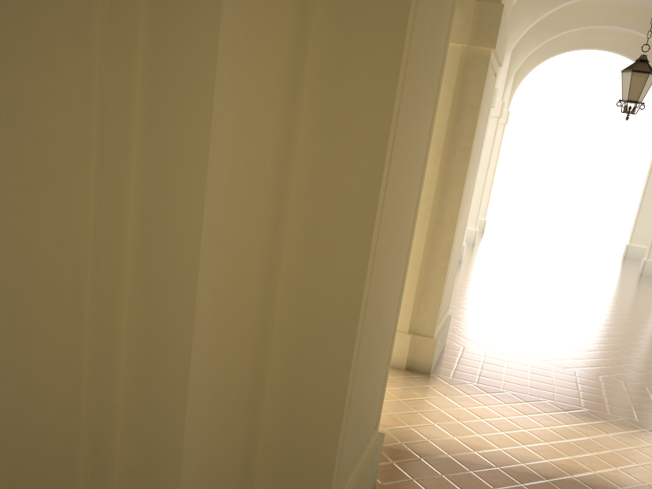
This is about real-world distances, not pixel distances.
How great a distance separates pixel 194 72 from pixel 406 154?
1.65 m

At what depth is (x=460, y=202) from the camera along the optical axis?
7.80 metres

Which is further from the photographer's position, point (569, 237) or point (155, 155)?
point (569, 237)

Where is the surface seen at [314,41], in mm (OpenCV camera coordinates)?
(-56, -948, 3482)

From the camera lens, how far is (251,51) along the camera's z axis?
2.84m

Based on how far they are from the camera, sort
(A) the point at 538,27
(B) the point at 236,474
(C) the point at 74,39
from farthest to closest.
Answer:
(A) the point at 538,27 → (B) the point at 236,474 → (C) the point at 74,39

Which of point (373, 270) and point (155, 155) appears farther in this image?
point (373, 270)

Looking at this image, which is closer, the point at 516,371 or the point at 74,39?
the point at 74,39

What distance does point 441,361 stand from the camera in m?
8.59

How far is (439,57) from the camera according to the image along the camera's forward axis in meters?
4.41

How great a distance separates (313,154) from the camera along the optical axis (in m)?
3.54

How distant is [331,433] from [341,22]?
6.77ft

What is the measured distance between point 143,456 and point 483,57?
601 centimetres

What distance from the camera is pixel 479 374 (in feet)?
27.2

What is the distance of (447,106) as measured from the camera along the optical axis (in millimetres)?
7645

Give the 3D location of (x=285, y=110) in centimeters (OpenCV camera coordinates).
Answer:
(-19, -60, 330)

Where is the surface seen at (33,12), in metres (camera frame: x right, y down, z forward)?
(-0.85, -0.66, 2.15)

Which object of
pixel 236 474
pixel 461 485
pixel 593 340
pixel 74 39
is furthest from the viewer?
pixel 593 340

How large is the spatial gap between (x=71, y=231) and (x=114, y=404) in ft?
2.59

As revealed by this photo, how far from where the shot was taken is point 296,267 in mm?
3632

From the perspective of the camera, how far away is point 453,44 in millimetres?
7567

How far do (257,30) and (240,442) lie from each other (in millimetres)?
1945

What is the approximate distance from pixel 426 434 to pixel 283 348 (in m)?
3.05
